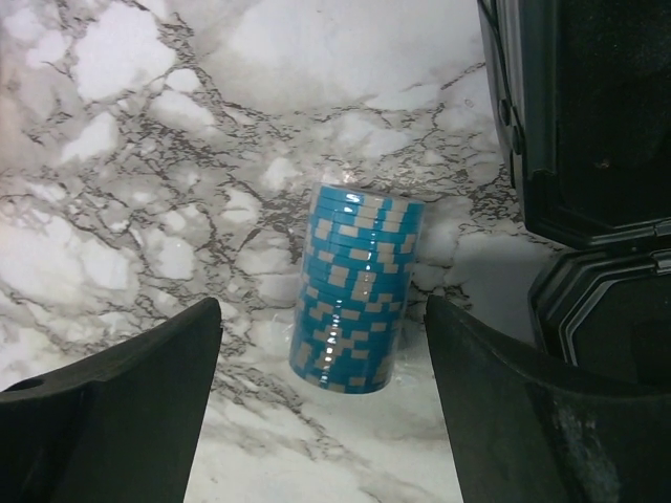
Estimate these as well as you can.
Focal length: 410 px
**Distance, please: fingertips to the case at 579,68. (in centimeters)**
10.4 centimeters

